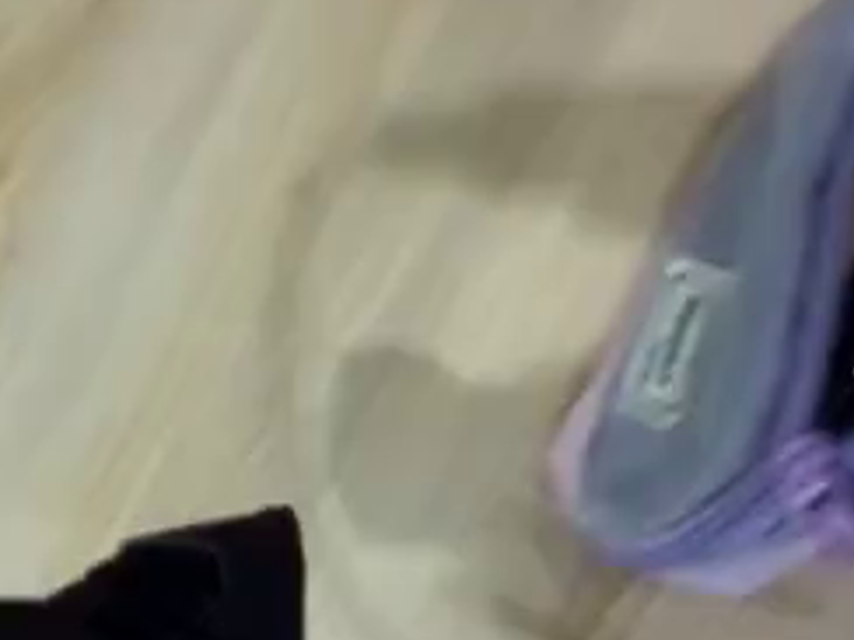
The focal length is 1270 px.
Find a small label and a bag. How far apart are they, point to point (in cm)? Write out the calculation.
Small label: at (652, 382), depth ≈ 31.7 cm
Bag: at (715, 491), depth ≈ 28.7 cm
Difference in the image plane ≈ 2.7 cm
Depth difference = 31.7 − 28.7 = 3.0 cm
Straight-line distance = √(difference in the image plane² + depth difference²) = √(2.7² + 3.0²) = 4.0 cm
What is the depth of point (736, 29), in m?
0.349
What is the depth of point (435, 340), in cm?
38.4
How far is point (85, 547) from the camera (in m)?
0.426
